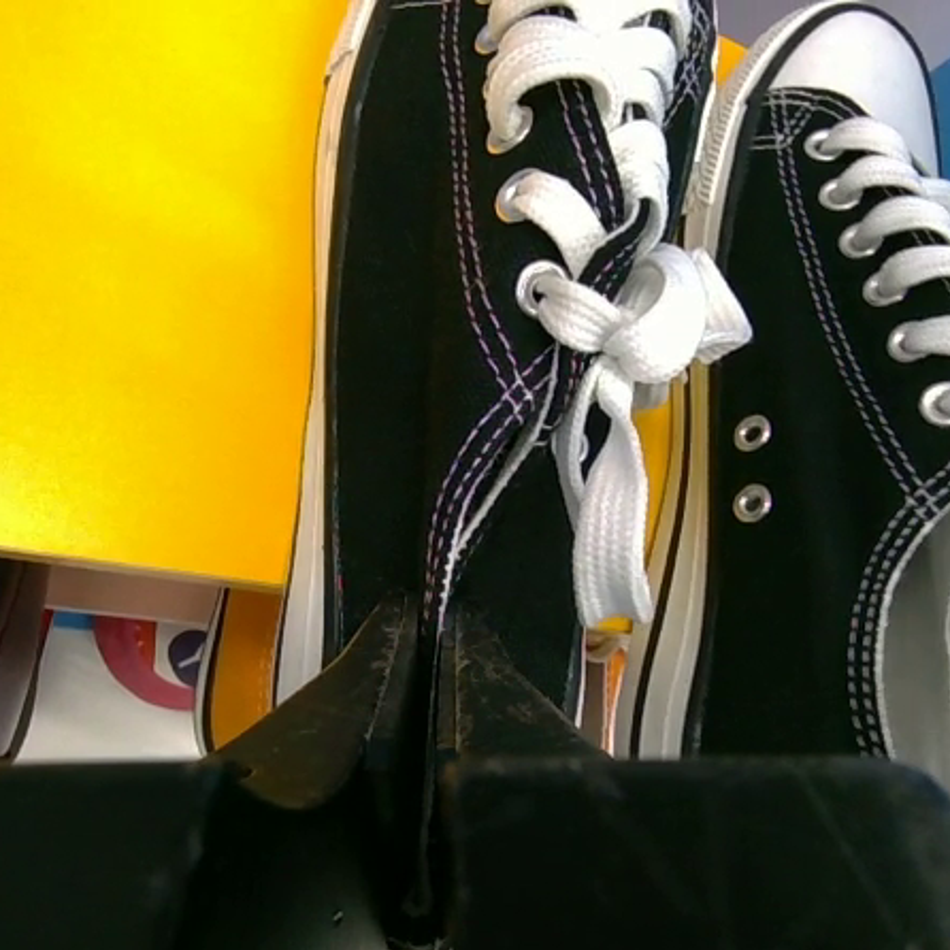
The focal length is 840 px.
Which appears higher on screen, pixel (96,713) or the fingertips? The fingertips are higher in the photo.
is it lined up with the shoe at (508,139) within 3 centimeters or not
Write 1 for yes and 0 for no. 0
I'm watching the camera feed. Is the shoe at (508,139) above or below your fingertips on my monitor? The shoe at (508,139) appears above the fingertips in the shot.
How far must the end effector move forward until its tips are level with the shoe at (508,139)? I'd say 5.8 centimeters.
